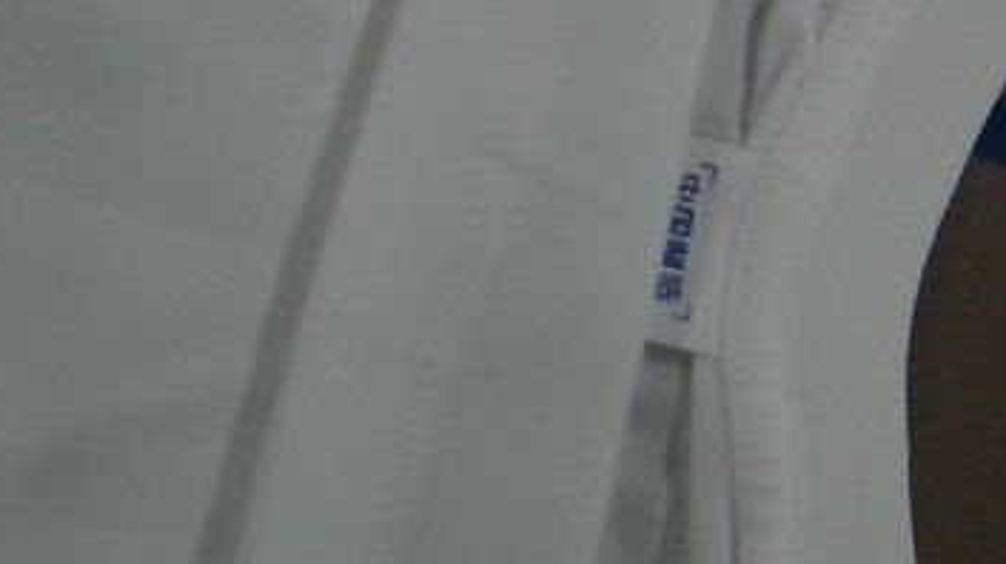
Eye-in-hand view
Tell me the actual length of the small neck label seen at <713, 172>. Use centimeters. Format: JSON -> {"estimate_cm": 3.0}
